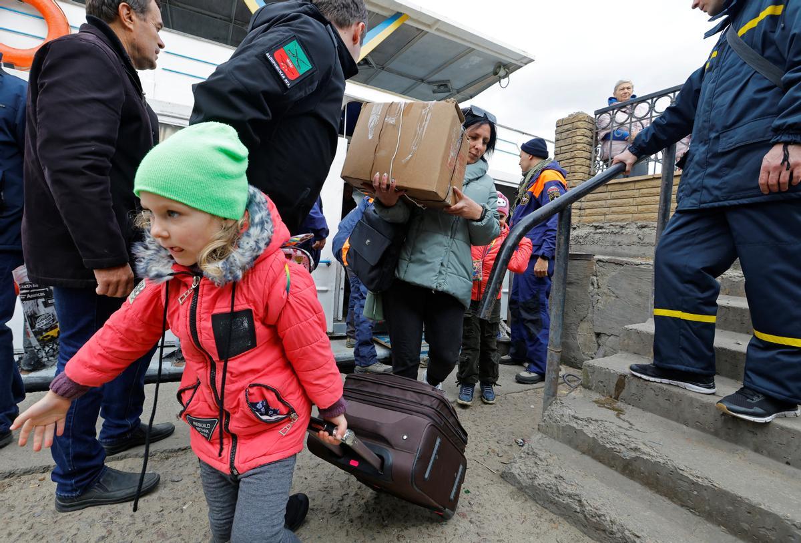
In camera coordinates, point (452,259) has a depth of 1.99 m.
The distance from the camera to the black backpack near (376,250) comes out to 1.92 m.
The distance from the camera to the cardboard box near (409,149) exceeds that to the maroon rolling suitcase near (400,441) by 0.28 m.
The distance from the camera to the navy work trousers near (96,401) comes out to 1.66 m.
